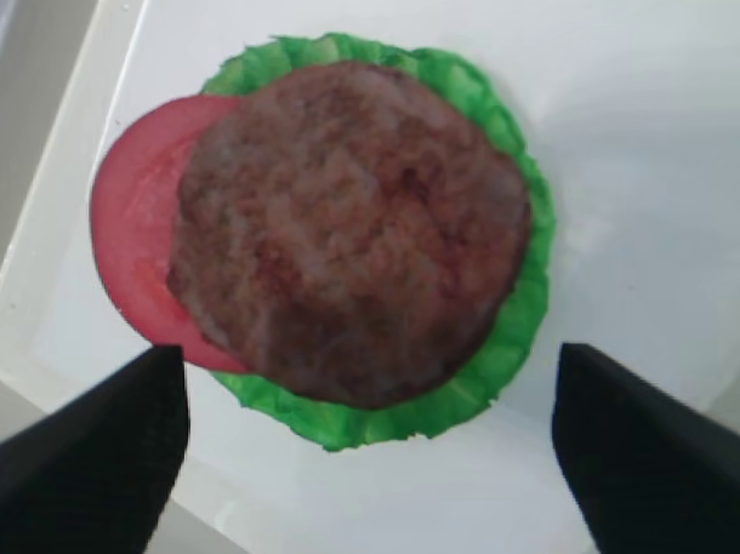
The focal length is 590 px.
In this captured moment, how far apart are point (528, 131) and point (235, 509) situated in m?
0.17

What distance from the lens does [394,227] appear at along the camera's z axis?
0.14 metres

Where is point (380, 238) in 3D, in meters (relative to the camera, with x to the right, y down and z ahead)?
(0.002, -0.009, 0.139)

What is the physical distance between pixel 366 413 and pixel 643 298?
0.290 feet

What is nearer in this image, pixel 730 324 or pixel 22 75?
pixel 730 324

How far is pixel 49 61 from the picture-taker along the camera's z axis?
0.20 m

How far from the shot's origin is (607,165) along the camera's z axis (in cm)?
17.0

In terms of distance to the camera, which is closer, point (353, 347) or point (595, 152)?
point (353, 347)

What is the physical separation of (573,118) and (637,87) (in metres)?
0.02

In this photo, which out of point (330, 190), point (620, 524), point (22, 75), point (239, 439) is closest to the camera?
point (620, 524)

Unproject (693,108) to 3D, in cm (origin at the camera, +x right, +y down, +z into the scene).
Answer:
(8.8, -4.6, 16.1)

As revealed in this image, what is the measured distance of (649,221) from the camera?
170mm

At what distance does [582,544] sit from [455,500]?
0.141 feet

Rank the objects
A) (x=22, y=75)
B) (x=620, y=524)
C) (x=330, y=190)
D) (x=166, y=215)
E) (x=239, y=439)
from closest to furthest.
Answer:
(x=620, y=524) < (x=330, y=190) < (x=166, y=215) < (x=22, y=75) < (x=239, y=439)

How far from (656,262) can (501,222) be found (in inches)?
2.31

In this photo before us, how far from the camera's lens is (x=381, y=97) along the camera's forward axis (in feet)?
0.46

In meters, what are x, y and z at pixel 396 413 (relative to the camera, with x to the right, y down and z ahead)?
(0.008, 0.040, 0.175)

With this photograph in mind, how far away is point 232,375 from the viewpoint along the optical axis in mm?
186

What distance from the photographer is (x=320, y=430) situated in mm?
182

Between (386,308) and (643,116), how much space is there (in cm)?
9.2

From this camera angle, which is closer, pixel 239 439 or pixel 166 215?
pixel 166 215

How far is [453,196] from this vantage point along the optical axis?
0.14 meters

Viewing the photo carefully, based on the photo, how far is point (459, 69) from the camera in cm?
15.2
